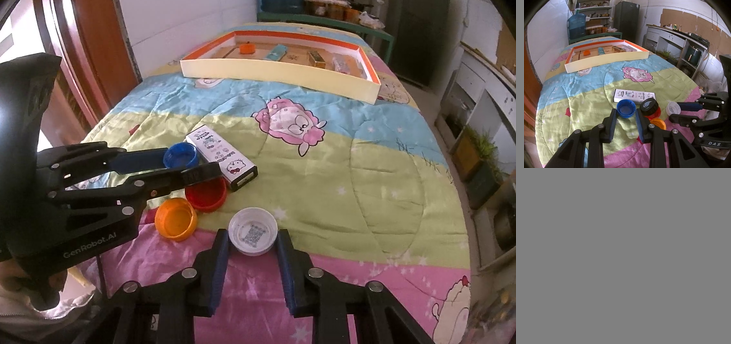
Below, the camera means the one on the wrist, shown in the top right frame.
Operator: How much farther off is the counter at pixel (673, 34) than the black cap at pixel (649, 106)? Measure in m.
Robot: 0.733 m
Operator: If I drew a straight line from the counter at pixel (673, 34) to the blue cap at pixel (626, 108), how long would it be? Measure in m.
Robot: 1.338 m
Operator: does the orange cap at pixel (587, 52) sit closer to the lens than the printed white box at pixel (634, 95) does
(Y/N)
Robot: N
Operator: is the blue cap at pixel (626, 108) nearer to camera compared to the point at (628, 21)
(Y/N)
Robot: Y
